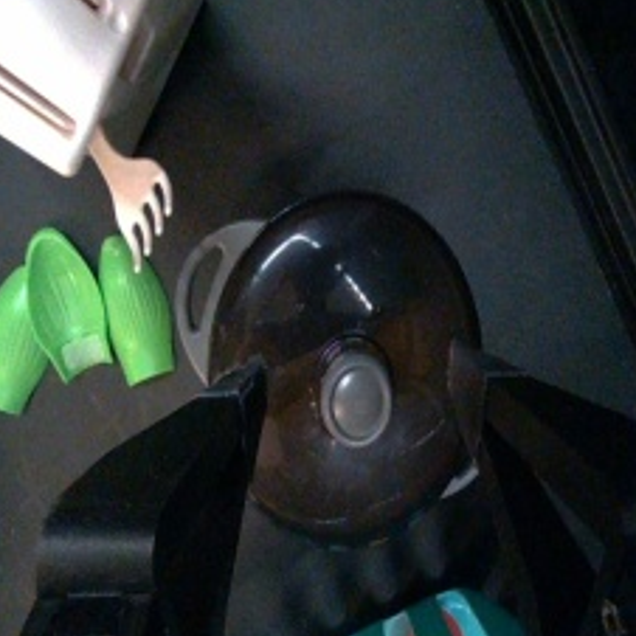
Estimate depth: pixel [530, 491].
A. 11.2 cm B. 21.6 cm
A

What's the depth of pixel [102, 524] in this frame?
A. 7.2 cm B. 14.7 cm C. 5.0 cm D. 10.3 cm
A

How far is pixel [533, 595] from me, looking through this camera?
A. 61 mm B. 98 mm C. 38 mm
B

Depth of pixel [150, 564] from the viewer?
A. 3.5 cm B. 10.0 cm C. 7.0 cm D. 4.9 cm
C

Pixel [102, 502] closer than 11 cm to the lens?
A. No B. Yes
B

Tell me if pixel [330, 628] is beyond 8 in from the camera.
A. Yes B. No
A

